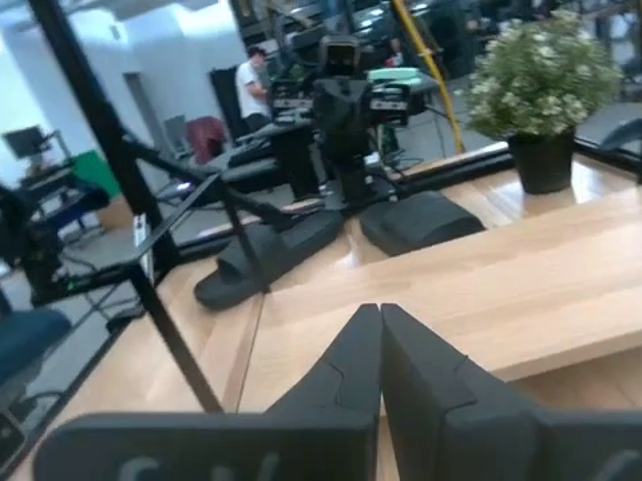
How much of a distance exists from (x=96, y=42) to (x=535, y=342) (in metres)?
6.13

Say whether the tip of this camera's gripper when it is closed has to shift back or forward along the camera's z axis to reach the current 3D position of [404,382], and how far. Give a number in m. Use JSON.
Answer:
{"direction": "back", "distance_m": 0.029}

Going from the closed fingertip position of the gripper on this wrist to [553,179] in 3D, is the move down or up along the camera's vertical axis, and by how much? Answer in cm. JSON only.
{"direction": "up", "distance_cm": 10.2}

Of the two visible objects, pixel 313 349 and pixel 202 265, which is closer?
pixel 313 349

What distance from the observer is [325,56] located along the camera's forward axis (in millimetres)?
579

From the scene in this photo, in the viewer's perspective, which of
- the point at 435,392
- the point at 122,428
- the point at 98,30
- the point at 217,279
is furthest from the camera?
the point at 98,30

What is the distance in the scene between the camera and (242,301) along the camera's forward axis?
0.57 metres

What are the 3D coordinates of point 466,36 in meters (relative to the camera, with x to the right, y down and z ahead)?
(1.808, -2.536, 5.280)

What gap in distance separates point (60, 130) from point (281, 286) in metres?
5.84

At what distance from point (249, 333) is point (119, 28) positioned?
5.82 meters

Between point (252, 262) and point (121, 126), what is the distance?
1.305 ft

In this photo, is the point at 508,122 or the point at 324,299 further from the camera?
the point at 508,122

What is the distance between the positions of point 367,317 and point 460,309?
261 mm

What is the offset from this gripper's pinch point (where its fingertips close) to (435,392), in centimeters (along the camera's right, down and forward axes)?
(0.1, 0.3, -4.5)

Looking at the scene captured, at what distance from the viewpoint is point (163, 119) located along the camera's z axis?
5.51 m

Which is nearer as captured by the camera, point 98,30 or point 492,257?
point 492,257

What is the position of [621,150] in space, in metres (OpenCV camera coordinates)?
(0.433, -0.130, 0.596)

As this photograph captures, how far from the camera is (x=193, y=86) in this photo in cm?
545.0

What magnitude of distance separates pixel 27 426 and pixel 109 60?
5806mm

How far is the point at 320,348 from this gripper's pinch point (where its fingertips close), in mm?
251

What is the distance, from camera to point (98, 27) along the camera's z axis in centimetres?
516.7

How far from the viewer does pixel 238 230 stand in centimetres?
44.7

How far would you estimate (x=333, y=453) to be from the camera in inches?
1.39

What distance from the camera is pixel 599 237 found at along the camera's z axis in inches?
14.31

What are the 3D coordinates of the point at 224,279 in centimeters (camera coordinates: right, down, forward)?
(-13.1, 5.4, 59.5)

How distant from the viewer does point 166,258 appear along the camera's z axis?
798 mm

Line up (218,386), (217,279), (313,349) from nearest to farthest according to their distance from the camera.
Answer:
(313,349) < (218,386) < (217,279)
